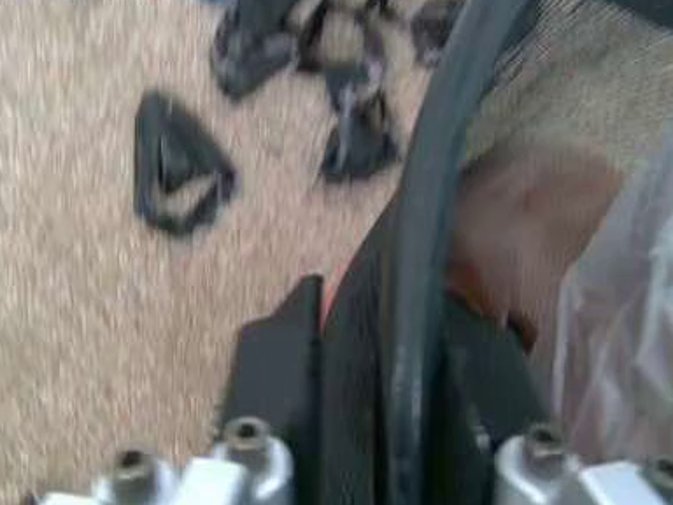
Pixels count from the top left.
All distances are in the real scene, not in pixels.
1. Based on this photo, what's the distance between point (276, 107) and point (55, 28)?
13.0 centimeters.
2. Determine the distance from point (148, 111) to point (179, 146).
2.3 centimeters.
3. Let me check the distance from point (183, 393) to point (118, 79).
14.2 centimeters.
4. Quick one: point (183, 393) or point (276, 107), which is farther out from the camera?
Point (276, 107).
5. Quick one: depth of point (109, 177)?
32.3 centimeters.
6. Estimate the camera's range to point (55, 28).
33.0 centimeters.
